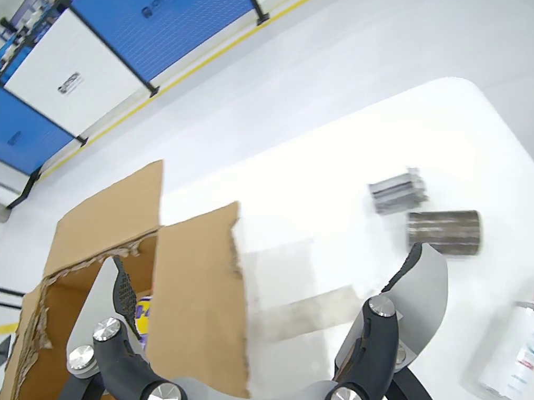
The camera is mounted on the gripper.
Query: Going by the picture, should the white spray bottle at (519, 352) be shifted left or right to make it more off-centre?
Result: right
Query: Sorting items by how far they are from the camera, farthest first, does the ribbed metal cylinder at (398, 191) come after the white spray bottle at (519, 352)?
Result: no
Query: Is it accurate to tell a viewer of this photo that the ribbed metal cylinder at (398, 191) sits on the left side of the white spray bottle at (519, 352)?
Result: yes
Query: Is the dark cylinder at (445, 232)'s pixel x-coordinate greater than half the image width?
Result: yes
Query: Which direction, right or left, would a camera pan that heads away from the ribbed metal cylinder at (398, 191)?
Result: left
